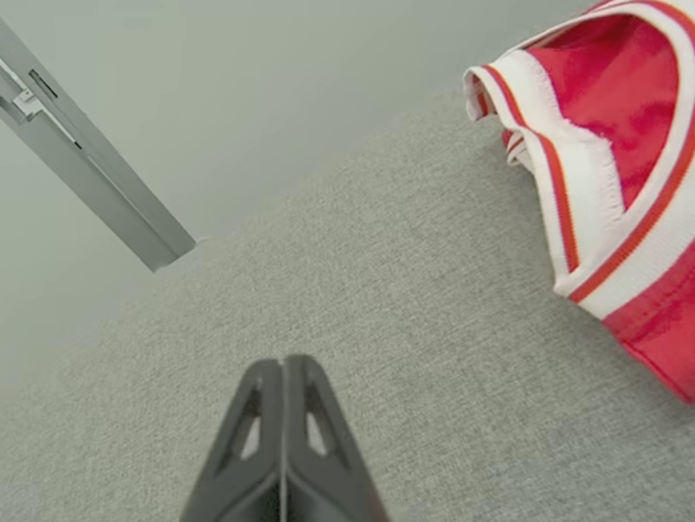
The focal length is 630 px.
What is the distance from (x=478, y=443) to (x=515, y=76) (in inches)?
5.77

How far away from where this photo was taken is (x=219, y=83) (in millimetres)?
689

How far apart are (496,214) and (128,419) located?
20.6 centimetres

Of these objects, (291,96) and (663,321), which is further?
(291,96)

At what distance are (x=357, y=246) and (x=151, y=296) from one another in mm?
178

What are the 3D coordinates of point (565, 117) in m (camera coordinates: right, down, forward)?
(0.079, -0.052, 0.249)

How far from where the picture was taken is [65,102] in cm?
67.4

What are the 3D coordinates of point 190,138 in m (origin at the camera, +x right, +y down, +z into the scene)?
(-0.178, -0.139, 0.715)

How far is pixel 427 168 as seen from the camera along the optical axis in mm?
344

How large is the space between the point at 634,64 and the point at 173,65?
21.28 inches

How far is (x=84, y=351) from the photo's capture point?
415mm

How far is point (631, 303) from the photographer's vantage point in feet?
0.609

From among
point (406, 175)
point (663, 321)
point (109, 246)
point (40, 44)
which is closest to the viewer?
point (663, 321)

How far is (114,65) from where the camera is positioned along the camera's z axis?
66.2 centimetres

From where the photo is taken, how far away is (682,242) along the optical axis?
182 mm

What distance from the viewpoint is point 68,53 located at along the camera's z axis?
2.125ft

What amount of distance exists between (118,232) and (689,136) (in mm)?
688

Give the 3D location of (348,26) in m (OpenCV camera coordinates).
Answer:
(-0.001, -0.241, 0.680)

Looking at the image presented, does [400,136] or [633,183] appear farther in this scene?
[400,136]

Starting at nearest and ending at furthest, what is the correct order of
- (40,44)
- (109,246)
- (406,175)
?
(406,175) → (40,44) → (109,246)

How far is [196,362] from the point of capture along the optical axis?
319mm

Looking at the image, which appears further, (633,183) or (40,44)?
(40,44)

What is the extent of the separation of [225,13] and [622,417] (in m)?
0.588
